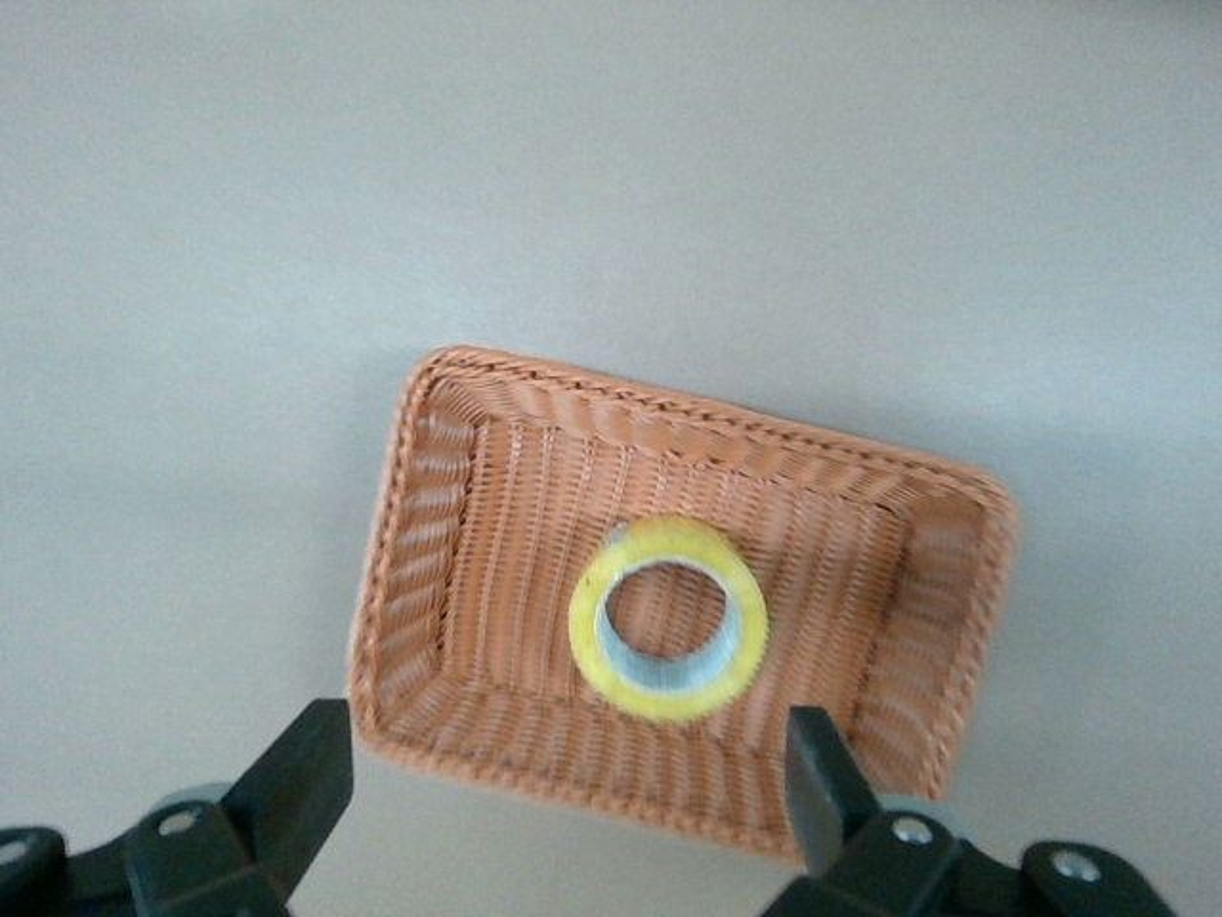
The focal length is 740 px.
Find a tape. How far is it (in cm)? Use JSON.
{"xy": [669, 614], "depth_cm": 47.1}
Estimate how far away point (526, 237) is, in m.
0.450
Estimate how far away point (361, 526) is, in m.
0.475
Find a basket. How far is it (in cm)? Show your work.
Location: (688, 405)
Edge pixels: (372, 535), (974, 687)
Span in pixels = √((974 − 372)² + (687 − 535)²) = 621 px
Physical span ≈ 34.4 cm
Depth = focal length × physical span ÷ span in pixels = 740 × 34.4 ÷ 621 = 41.0 cm
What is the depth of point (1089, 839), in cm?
48.4
